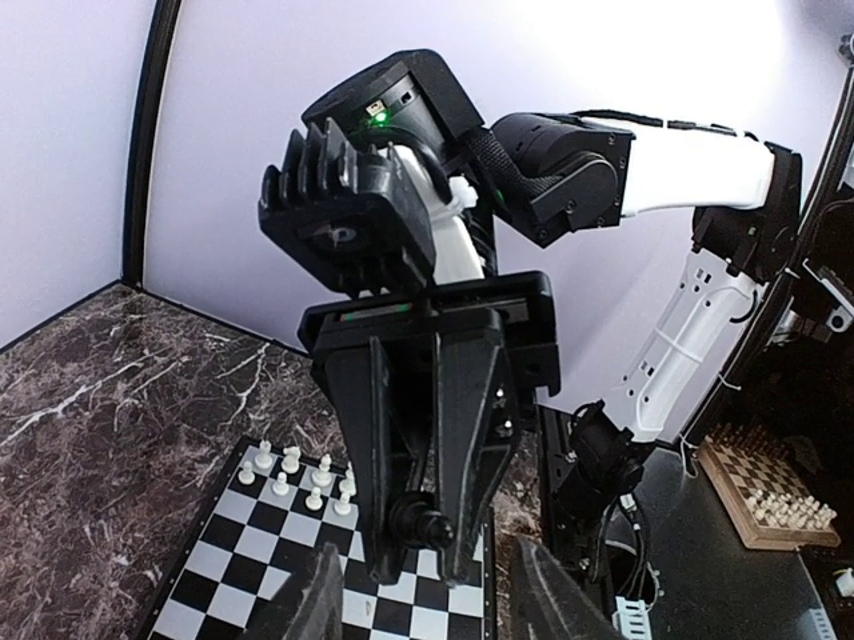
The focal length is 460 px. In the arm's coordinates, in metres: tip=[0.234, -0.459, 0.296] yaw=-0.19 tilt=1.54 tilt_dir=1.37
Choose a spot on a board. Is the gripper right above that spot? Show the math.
Board: pixel (250, 536)
Spot straight below the gripper: below the picture
Gap right in the picture ≈ -0.080 m
Gap up in the picture ≈ 0.173 m
Picture right, in the arm's axes = (cos(yaw), sin(yaw)) = (cos(-0.19), sin(-0.19)) = (0.982, -0.189)
Picture up, in the arm's axes = (-sin(yaw), cos(yaw)) = (0.189, 0.982)
Move = gap right · picture right + gap up · picture up = -0.080 · (0.982, -0.189) + 0.173 · (0.189, 0.982) = (-0.046, 0.185) m
Target = tip + move = (0.234, -0.459) + (-0.046, 0.185) = (0.188, -0.274) m
Length of the move = √((-0.046)² + 0.185²) = 0.191 m
Lined up (within 0.02 m)? 0.191 ≥ 0.02, so no
